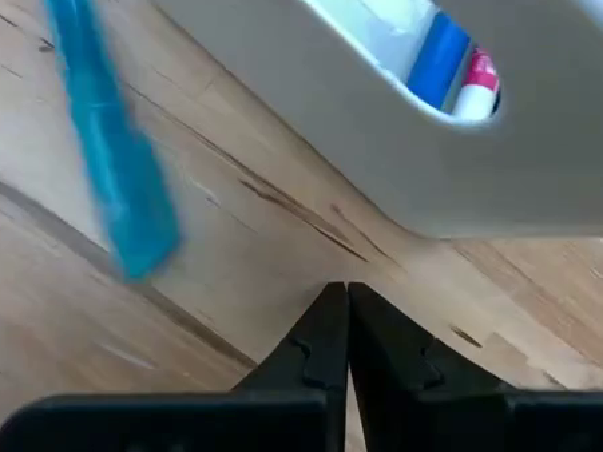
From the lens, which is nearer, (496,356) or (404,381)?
(404,381)

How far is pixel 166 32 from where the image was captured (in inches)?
4.18

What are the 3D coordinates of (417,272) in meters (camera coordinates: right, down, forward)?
(0.030, 0.012, 0.110)

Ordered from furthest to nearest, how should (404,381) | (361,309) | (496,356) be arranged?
(496,356)
(361,309)
(404,381)

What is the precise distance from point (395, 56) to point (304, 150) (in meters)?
0.034

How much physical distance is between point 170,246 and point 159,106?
34 mm

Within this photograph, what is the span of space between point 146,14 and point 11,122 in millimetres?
40

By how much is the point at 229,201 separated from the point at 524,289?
8.1cm

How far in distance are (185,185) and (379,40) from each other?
0.200ft

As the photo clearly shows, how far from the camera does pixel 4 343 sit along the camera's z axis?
0.092 m

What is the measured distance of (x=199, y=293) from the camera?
10.0 centimetres

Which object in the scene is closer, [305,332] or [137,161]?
[305,332]

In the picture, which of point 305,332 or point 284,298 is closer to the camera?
point 305,332

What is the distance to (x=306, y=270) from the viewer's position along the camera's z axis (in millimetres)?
106

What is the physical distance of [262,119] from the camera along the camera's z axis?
10.8cm

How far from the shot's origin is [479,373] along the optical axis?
61 mm

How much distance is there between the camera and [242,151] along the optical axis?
106 millimetres

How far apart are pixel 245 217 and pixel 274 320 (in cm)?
2.6

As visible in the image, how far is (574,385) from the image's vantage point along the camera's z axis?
11.2cm

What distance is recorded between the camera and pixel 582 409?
0.111ft

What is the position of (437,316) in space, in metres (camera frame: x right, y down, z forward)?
(0.035, 0.023, 0.109)

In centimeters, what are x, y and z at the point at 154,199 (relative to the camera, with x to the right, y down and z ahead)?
(-3.4, -0.6, 10.0)

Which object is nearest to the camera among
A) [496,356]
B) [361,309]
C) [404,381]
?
[404,381]
